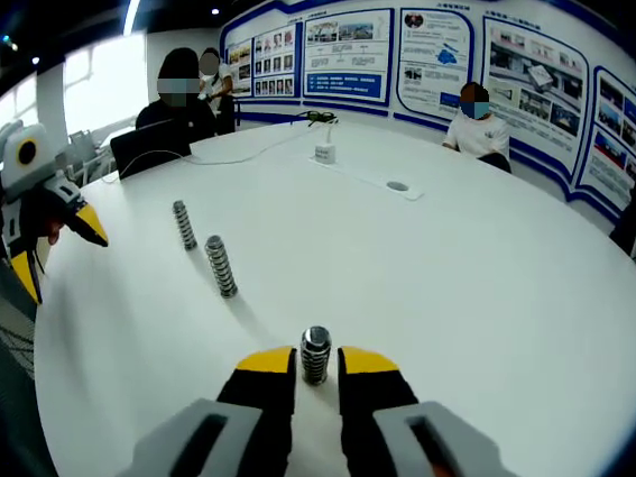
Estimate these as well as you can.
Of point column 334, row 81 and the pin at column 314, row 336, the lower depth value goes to the pin at column 314, row 336.
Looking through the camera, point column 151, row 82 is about 2.79 m away.
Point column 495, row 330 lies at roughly 0.16 m from the camera.
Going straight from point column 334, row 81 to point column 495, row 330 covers 2.70 m.
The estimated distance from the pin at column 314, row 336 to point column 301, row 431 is 0.07 m.
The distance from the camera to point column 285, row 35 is 2.24 m.
